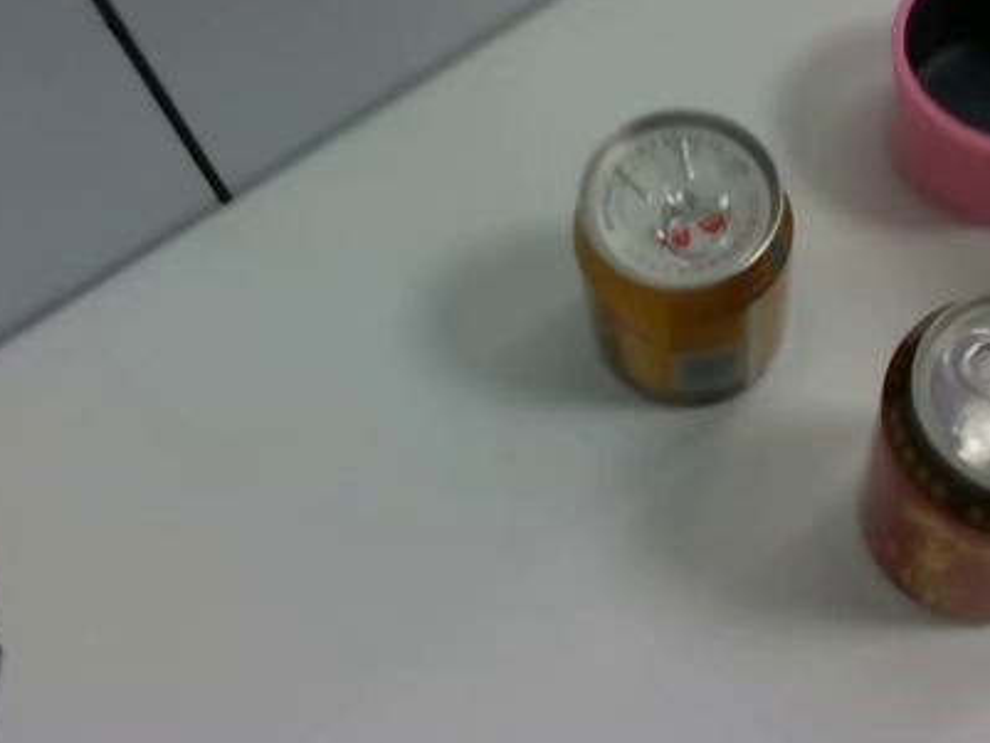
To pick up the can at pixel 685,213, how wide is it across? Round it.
approx. 0.06 m
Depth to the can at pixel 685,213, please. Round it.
approx. 0.41 m
